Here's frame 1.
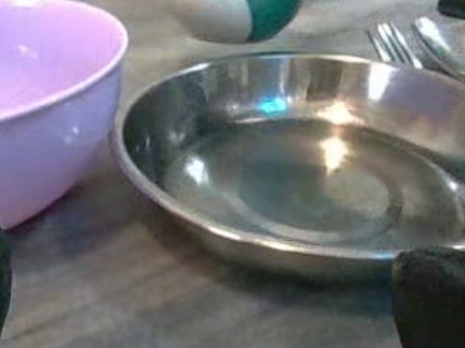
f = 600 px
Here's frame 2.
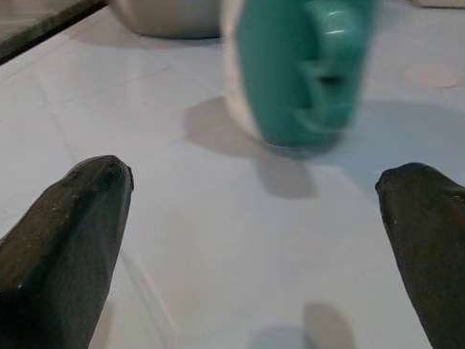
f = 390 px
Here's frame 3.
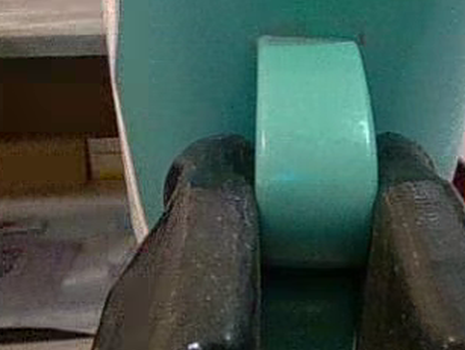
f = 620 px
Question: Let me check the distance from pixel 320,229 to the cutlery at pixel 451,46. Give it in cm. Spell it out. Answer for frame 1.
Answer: eighteen centimetres

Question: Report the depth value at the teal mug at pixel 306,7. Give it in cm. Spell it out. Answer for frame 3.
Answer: nine centimetres

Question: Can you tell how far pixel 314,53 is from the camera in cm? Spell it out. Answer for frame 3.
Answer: nine centimetres

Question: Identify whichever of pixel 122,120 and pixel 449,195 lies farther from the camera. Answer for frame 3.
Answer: pixel 122,120

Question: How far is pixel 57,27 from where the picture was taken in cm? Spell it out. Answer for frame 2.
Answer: forty-nine centimetres

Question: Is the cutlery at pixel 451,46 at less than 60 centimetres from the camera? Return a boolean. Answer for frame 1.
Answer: true

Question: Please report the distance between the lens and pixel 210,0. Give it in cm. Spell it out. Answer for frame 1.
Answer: twenty-nine centimetres

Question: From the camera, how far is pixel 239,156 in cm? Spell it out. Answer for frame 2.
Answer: twenty-two centimetres

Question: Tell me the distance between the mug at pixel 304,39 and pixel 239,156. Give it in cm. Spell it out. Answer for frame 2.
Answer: eight centimetres

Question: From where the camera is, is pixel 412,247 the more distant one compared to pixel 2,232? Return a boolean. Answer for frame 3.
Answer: false

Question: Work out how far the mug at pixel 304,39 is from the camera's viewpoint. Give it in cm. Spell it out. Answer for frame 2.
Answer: seventeen centimetres

